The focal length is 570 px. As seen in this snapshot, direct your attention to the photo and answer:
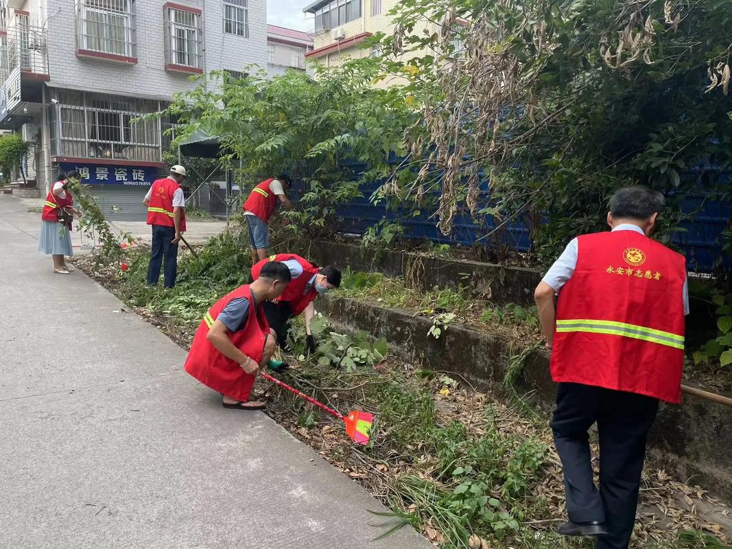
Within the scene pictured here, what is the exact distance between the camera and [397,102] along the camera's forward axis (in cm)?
592

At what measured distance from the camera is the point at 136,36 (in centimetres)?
1992

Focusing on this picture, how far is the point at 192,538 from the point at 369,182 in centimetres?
513

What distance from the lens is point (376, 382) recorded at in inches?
170

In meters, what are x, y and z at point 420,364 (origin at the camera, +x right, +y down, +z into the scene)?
(0.48, 0.80, 5.03)

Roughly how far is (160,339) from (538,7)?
4.43 metres

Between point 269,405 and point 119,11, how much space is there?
65.4 feet

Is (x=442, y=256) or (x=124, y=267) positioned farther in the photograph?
(x=124, y=267)

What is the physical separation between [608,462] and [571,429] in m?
0.21

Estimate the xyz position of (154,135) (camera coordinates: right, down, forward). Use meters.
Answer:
(-7.60, -5.00, 20.36)

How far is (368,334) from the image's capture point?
5184mm

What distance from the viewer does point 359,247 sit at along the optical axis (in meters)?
6.88

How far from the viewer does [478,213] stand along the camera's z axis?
5.08 meters

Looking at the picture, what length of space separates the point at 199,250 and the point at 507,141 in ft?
22.0

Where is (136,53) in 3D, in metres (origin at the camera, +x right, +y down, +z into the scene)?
(-8.08, -7.76, 19.91)

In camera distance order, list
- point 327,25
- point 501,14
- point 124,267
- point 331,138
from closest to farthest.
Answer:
point 501,14
point 331,138
point 124,267
point 327,25

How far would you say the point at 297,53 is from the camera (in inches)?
1363

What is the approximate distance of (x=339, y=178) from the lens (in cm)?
739

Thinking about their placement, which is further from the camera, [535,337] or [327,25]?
[327,25]

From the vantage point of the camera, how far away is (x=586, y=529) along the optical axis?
2420mm

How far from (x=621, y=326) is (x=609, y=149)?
192 cm

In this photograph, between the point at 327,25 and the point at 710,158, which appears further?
the point at 327,25

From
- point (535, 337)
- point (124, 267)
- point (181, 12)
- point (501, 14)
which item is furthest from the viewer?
point (181, 12)
